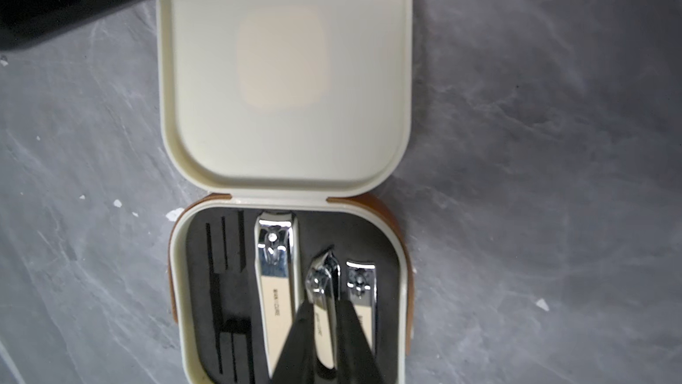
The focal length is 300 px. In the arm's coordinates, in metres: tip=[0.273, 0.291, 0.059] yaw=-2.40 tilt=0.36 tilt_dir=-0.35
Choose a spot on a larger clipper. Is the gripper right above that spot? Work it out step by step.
Larger clipper: pixel (276, 271)
Spot straight below the gripper: (325, 266)
Gap right in the picture ≈ -0.020 m
Gap up in the picture ≈ -0.002 m
Picture right, in the arm's axes = (cos(yaw), sin(yaw)) = (cos(-2.40), sin(-2.40)) = (-0.737, -0.675)
Picture up, in the arm's axes = (-sin(yaw), cos(yaw)) = (0.675, -0.737)
Move = gap right × picture right + gap up × picture up = -0.020 × (-0.737, -0.675) + (-0.002) × (0.675, -0.737) = (0.013, 0.015) m
Target = tip + move = (0.273, 0.291) + (0.013, 0.015) = (0.286, 0.306) m
Length of the move = √(0.013² + 0.015²) = 0.01985 m
Lined up (within 0.02 m)? 0.01985 < 0.02, so yes
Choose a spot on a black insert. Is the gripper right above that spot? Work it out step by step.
Black insert: pixel (229, 293)
Spot straight below the gripper: (325, 266)
Gap right in the picture ≈ -0.046 m
Gap up in the picture ≈ -0.019 m
Picture right, in the arm's axes = (cos(yaw), sin(yaw)) = (cos(-2.40), sin(-2.40)) = (-0.737, -0.675)
Picture up, in the arm's axes = (-sin(yaw), cos(yaw)) = (0.675, -0.737)
Move = gap right × picture right + gap up × picture up = -0.046 × (-0.737, -0.675) + (-0.019) × (0.675, -0.737) = (0.021, 0.045) m
Target = tip + move = (0.273, 0.291) + (0.021, 0.045) = (0.294, 0.336) m
Length of the move = √(0.021² + 0.045²) = 0.050 m
Lined up (within 0.02 m)? 0.050 ≥ 0.02, so no
